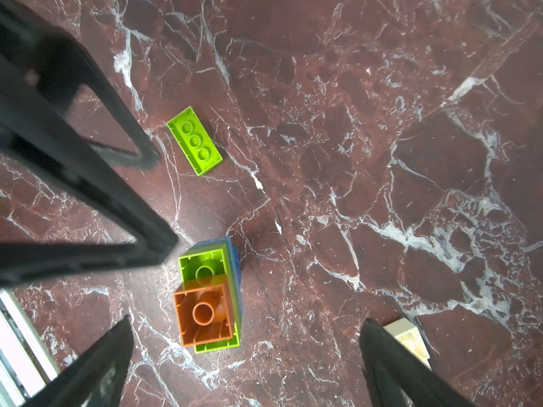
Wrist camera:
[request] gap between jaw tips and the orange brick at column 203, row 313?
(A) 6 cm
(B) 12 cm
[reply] (A) 6 cm
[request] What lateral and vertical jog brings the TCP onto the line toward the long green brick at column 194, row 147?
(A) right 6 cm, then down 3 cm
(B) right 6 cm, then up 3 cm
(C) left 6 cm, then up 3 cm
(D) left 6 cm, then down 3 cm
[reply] (C) left 6 cm, then up 3 cm
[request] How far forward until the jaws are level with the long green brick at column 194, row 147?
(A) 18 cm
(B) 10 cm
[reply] (A) 18 cm
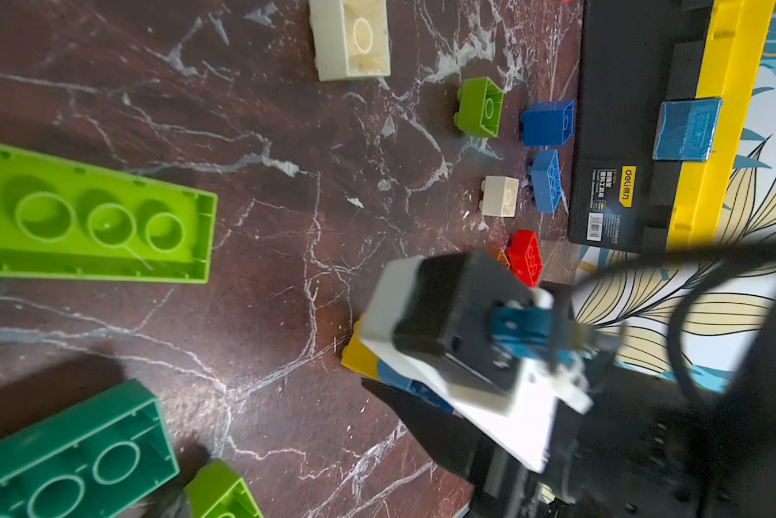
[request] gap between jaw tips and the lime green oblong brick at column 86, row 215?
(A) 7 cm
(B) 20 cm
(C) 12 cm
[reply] (C) 12 cm
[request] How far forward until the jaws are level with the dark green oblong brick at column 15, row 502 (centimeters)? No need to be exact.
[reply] 1 cm
